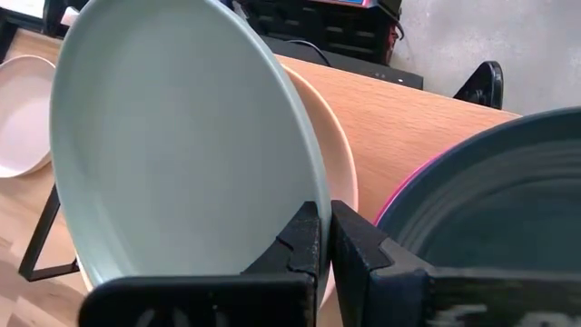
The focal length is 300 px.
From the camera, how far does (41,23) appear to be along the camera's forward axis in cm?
44.7

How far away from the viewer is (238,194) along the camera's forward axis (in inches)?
5.11

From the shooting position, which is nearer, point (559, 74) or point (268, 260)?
point (268, 260)

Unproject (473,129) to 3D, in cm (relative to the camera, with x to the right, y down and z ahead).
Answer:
(10.4, -2.0, 17.1)

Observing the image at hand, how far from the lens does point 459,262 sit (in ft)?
0.476

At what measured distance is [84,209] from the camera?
0.176m

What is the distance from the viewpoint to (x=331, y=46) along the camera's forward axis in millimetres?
1059

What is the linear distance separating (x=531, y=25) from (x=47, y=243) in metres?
1.515

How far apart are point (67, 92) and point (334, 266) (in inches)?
6.89

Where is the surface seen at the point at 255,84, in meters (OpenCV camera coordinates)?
(-0.015, -0.030, 0.109)

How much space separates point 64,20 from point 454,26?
126.8cm

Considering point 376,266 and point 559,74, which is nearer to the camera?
point 376,266

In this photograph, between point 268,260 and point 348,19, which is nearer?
point 268,260

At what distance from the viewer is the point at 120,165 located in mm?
169

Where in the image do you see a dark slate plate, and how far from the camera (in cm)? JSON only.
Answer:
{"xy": [491, 200], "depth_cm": 13.8}

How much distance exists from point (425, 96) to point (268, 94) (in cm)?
11.7

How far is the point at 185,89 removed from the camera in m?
0.133

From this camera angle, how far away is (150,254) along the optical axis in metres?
0.164

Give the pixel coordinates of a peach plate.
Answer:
(343,185)
